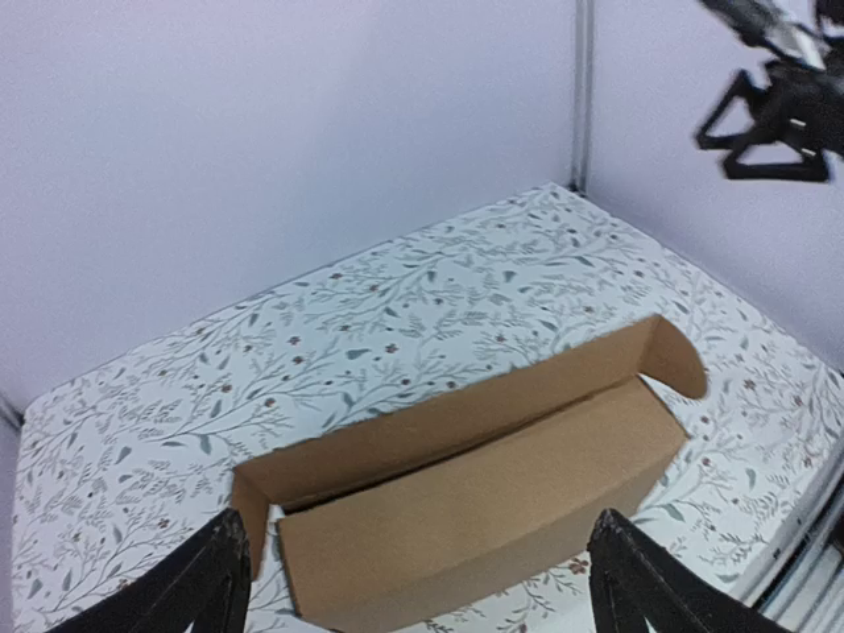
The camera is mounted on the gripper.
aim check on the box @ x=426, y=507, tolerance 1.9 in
no
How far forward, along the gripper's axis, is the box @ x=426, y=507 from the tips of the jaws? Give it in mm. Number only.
106
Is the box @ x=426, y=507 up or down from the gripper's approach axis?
down
